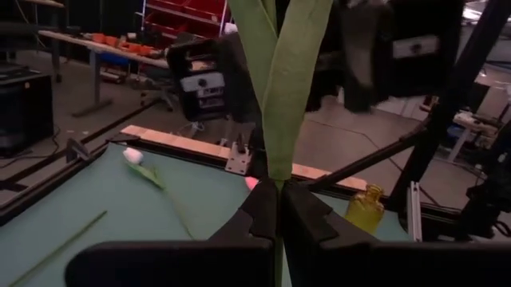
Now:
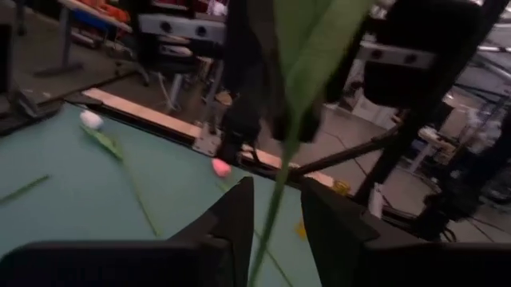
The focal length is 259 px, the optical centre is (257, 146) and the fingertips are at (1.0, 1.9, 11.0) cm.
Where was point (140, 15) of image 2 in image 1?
[183, 78]
